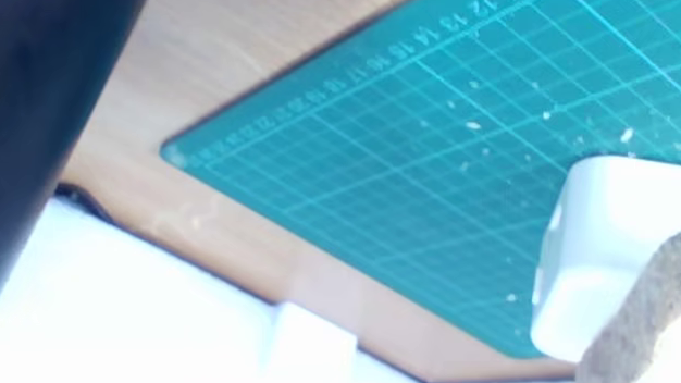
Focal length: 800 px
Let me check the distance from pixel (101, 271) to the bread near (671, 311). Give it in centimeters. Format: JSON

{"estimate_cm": 39.9}

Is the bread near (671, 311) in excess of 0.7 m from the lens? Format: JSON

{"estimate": false}

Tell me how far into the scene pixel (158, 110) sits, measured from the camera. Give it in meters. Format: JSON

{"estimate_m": 0.433}

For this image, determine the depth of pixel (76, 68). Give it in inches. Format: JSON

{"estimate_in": 7.2}

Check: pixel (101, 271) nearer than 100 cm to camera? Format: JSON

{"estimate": true}

